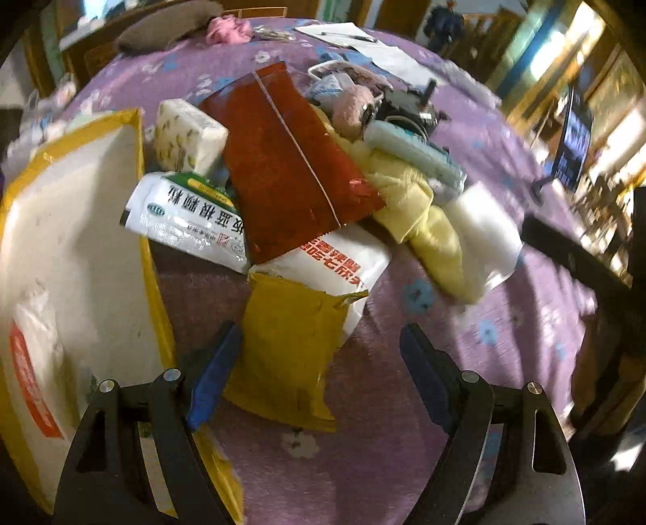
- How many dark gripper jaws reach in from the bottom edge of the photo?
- There are two gripper jaws.
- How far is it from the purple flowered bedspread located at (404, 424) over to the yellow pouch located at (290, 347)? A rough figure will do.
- 89 mm.
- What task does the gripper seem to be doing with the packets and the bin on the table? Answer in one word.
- Sorting
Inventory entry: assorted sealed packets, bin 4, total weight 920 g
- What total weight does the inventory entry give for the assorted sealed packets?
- The entry gives a total weight of 920 g.
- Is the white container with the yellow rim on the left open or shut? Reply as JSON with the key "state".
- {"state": "open"}
